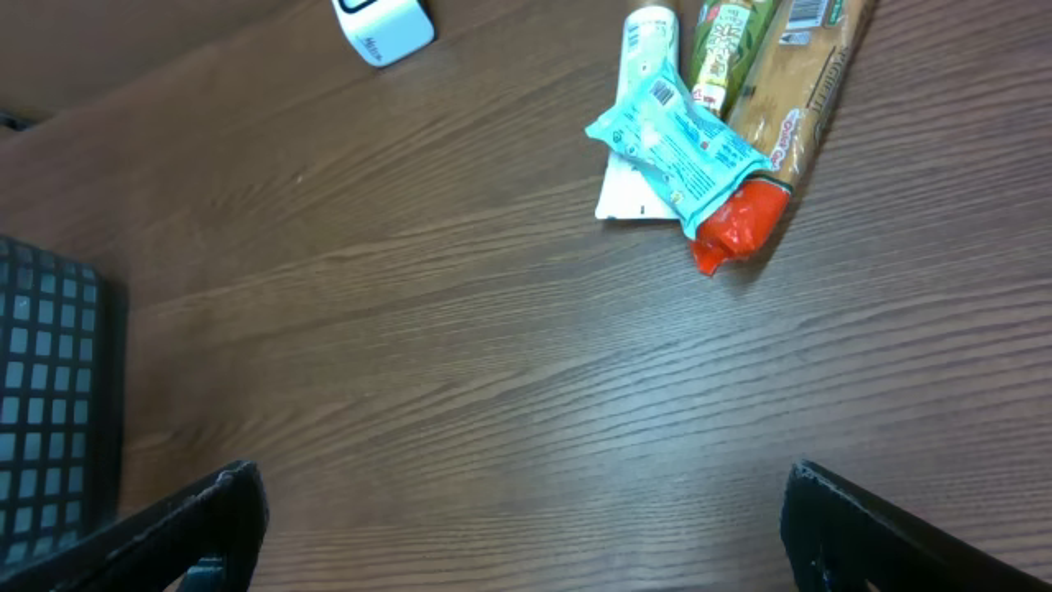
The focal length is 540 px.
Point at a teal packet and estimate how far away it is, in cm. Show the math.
Position in the image: (696, 158)
Edges: (646, 179), (712, 115)
Size in pixels = √((712 − 646)² + (179 − 115)²) = 92 px
Physical size ≈ 6.7 cm
Distance = focal length × physical size ÷ size in pixels = 540 × 6.7 ÷ 92 = 39.3 cm
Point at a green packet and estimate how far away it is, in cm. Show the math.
Position in the image: (740, 32)
Edges: (696, 35), (752, 60)
Size in pixels = √((752 − 696)² + (60 − 35)²) = 61 px
Physical size ≈ 4.9 cm
Distance = focal length × physical size ÷ size in pixels = 540 × 4.9 ÷ 61 = 43.4 cm
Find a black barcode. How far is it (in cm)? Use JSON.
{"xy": [663, 91], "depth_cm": 41.1}
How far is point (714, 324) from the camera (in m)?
0.425
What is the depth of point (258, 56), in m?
0.706
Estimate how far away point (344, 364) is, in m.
0.545
